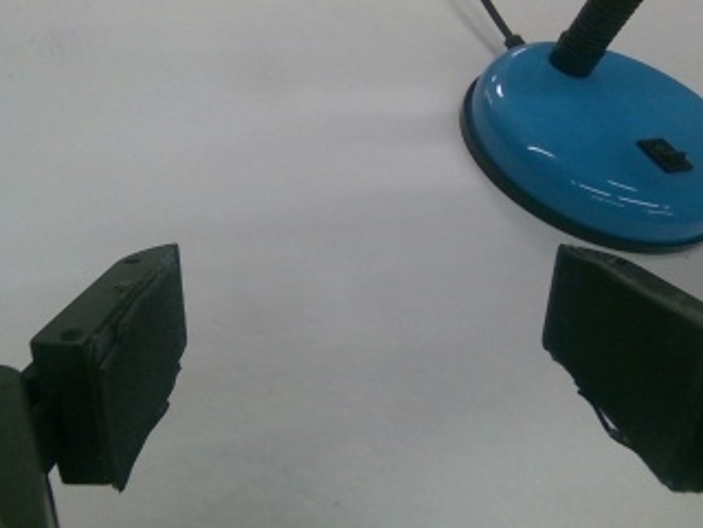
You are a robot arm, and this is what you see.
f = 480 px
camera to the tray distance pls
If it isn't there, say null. null
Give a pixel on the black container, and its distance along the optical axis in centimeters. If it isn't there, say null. null
